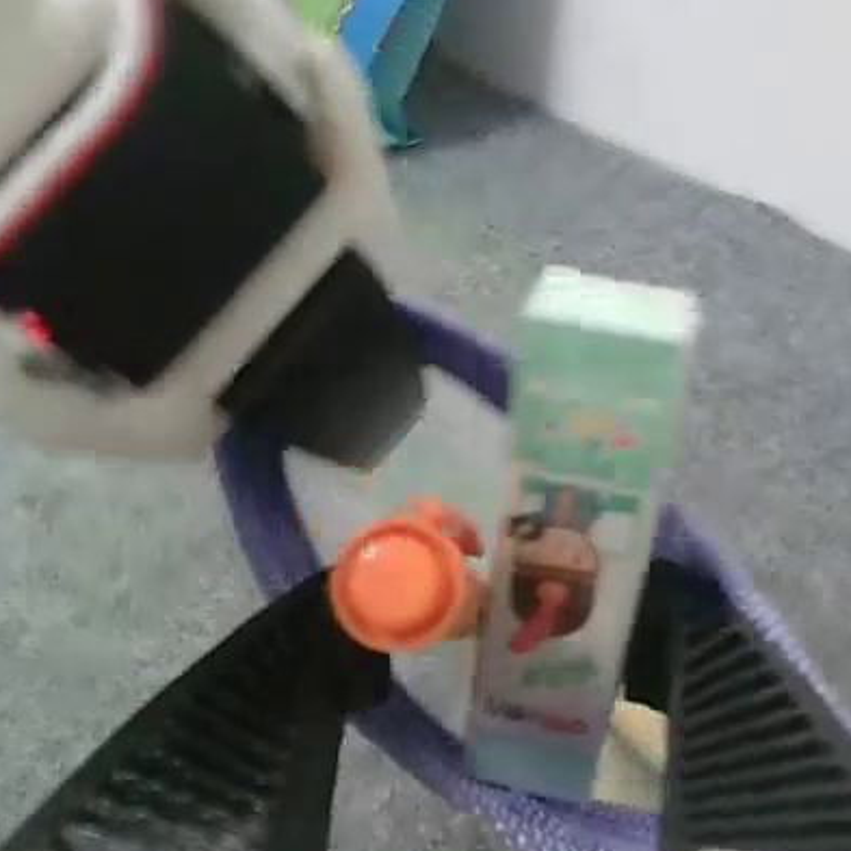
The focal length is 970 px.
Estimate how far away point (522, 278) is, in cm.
46.3
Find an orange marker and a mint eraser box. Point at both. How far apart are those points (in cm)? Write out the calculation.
Orange marker: pixel (406, 592), depth ≈ 10.5 cm
Mint eraser box: pixel (603, 345), depth ≈ 10.0 cm
Difference across the image ≈ 3.4 cm
Depth difference = 10.5 − 10.0 = 0.5 cm
Straight-line distance = √(difference across the image² + depth difference²) = √(3.4² + 0.5²) = 3.4 cm
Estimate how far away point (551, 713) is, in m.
0.13
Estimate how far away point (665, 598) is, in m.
0.11
